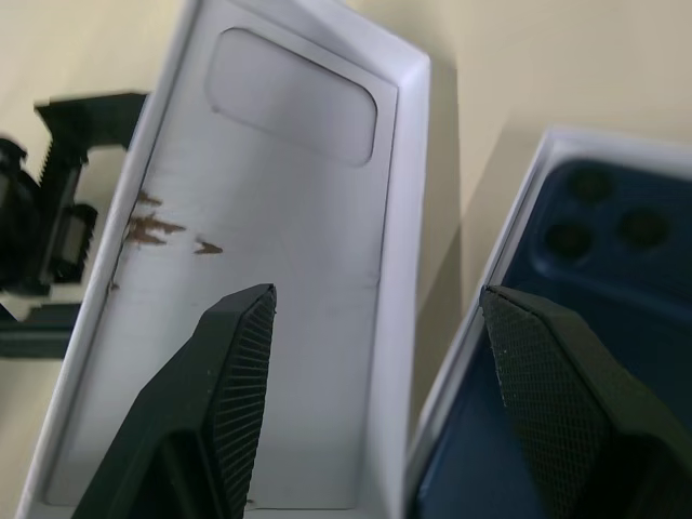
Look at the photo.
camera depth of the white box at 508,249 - 0.151 metres
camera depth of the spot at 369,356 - 0.146 metres
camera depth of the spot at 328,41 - 0.177 metres
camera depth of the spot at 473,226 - 0.160 metres
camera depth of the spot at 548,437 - 0.071 metres
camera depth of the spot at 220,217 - 0.129 metres
